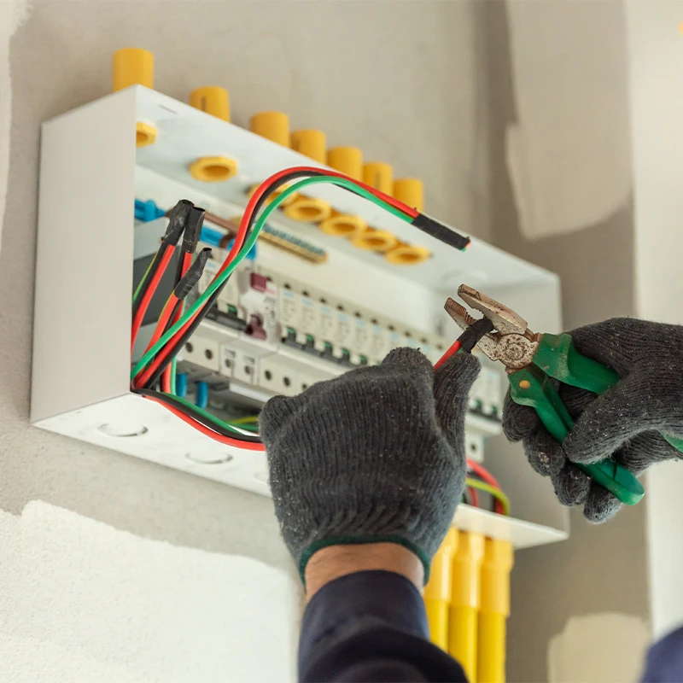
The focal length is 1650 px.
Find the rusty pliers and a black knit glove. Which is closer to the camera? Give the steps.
Rusty pliers: at (538, 375), depth ~ 100.2 cm
Black knit glove: at (370, 456), depth ~ 87.5 cm
Compare the depths: 87.5 < 100.2
Answer: black knit glove
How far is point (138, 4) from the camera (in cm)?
136.0
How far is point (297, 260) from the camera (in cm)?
141.7
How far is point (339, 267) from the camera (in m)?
1.464
